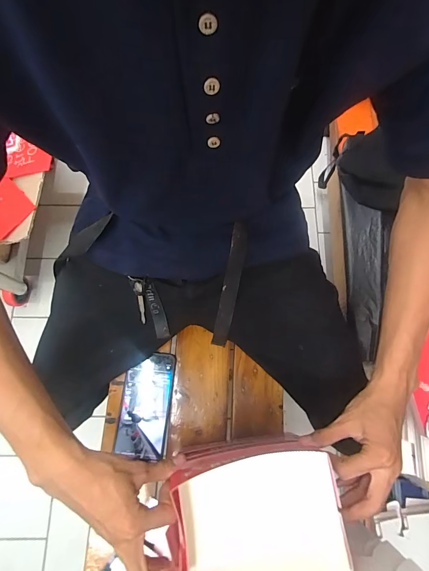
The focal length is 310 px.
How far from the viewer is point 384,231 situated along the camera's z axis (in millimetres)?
744

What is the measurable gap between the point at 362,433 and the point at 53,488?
0.330 metres

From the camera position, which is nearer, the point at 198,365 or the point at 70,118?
the point at 70,118

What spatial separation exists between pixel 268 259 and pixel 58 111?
1.001 feet

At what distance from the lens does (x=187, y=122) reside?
9.60 inches

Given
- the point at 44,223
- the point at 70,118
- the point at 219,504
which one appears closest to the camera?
the point at 70,118

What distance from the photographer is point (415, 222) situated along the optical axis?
373 mm

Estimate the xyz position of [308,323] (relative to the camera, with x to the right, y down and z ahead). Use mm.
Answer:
(149, 61, 482)

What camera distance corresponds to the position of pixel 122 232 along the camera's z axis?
0.393 meters

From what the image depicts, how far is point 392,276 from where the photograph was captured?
15.34 inches

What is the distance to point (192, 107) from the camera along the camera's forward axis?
231 millimetres

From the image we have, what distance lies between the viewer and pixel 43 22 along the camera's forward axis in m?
0.175

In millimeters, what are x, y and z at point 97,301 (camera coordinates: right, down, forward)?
(-175, 24, 460)

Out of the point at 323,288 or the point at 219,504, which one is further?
the point at 323,288

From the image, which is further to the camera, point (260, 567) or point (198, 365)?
point (198, 365)

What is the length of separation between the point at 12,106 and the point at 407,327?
0.441 m

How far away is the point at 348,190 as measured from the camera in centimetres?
79.0

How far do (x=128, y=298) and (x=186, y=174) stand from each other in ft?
0.739

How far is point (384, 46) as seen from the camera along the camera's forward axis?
7.99 inches

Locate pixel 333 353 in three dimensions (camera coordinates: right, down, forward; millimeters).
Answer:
(185, 106, 477)

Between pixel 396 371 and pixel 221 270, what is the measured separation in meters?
0.246

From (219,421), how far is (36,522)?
2.429 ft

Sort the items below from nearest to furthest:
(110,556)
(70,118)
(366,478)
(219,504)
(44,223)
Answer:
(70,118) < (366,478) < (219,504) < (110,556) < (44,223)
